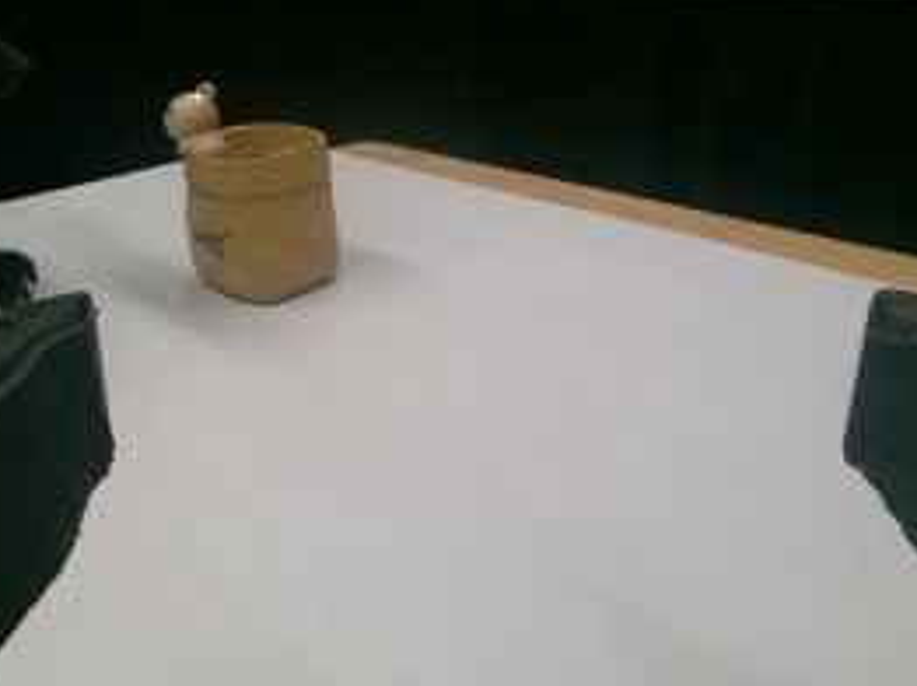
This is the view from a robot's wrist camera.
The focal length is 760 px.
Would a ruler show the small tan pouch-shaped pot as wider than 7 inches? No
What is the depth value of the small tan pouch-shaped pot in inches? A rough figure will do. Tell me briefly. Depth: 15 inches.
